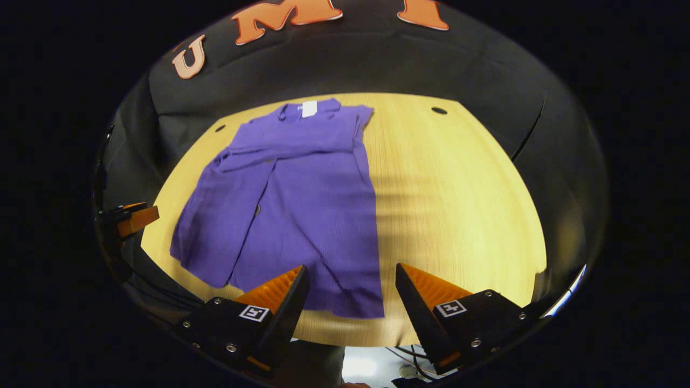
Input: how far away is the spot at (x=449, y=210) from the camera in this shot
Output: approximately 0.227 meters
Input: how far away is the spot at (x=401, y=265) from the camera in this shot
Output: approximately 0.136 meters
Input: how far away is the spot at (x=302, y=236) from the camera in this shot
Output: approximately 0.221 meters
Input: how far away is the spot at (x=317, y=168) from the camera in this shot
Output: approximately 0.293 meters
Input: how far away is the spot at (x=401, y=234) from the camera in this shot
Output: approximately 0.217 meters
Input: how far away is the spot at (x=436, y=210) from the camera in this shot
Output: approximately 0.231 meters
